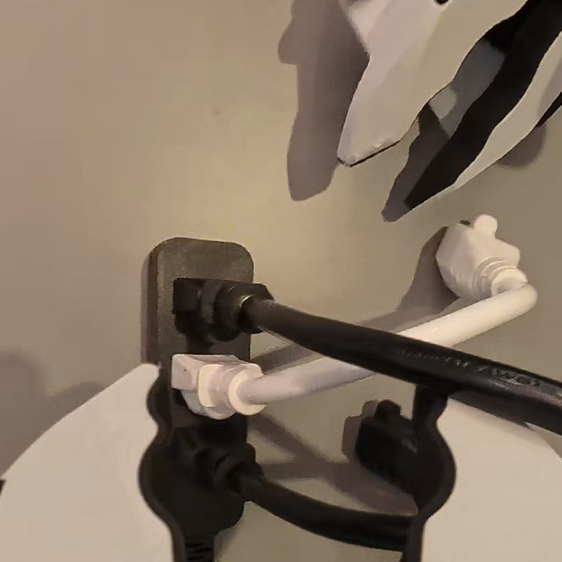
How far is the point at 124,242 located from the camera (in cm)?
24.6

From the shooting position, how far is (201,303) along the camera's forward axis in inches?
8.05

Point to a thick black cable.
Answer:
[543,403]

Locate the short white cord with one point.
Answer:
(449, 327)

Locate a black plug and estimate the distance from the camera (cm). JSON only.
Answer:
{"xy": [207, 307], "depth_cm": 19.9}

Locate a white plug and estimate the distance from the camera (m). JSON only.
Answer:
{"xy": [203, 381], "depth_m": 0.183}

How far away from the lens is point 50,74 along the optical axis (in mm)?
243

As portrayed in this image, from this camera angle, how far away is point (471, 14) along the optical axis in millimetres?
197

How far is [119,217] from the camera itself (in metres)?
0.246

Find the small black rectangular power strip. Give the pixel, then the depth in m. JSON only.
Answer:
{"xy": [200, 261], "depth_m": 0.243}

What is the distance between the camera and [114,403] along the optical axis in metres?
0.108

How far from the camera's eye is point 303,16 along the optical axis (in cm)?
26.9

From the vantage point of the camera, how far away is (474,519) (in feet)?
0.254
